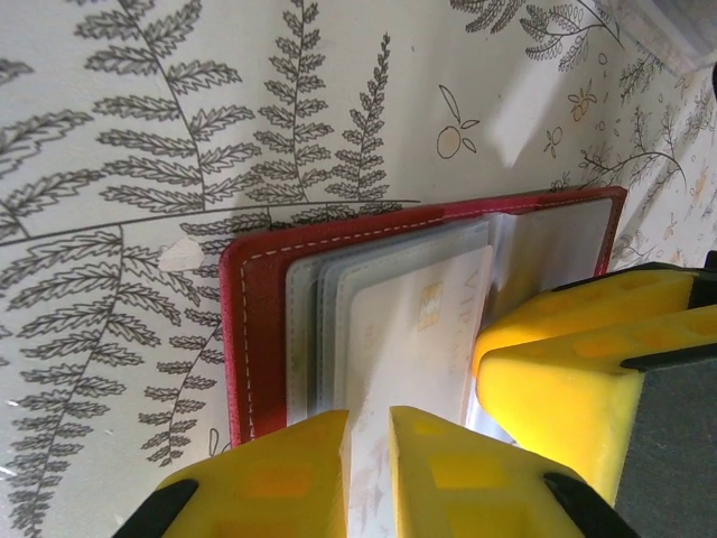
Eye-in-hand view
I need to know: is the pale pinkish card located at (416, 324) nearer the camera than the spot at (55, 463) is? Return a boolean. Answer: false
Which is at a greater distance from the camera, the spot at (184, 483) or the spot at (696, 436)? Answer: Of the pair the spot at (184, 483) and the spot at (696, 436), the one farther out is the spot at (696, 436).
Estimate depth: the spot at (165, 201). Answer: The spot at (165, 201) sits 7.0cm from the camera.
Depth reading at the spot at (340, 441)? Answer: The spot at (340, 441) lies at roughly 7.6cm from the camera.
